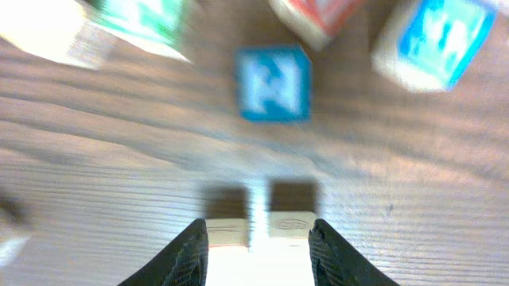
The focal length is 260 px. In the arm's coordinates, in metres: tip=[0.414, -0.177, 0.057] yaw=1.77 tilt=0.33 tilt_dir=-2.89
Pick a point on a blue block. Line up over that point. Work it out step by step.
Blue block: at (273, 67)
Going straight down, the gripper lands at: (256, 187)
Offset right in the image ≈ 0.007 m
Offset up in the image ≈ 0.065 m
Image right, in the arm's axes = (cos(yaw), sin(yaw)) = (cos(1.77), sin(1.77)) = (-0.198, 0.980)
Image up, in the arm's axes = (-sin(yaw), cos(yaw)) = (-0.980, -0.198)
Move = offset right × image right + offset up × image up = 0.007 × (-0.198, 0.980) + 0.065 × (-0.980, -0.198) = (-0.065, -0.006) m
New position = tip + move = (0.414, -0.177) + (-0.065, -0.006) = (0.349, -0.183) m
Distance to move = √((-0.065)² + (-0.006)²) = 0.065 m
Lined up before moving (within 0.02 m)? 0.065 ≥ 0.02, so no
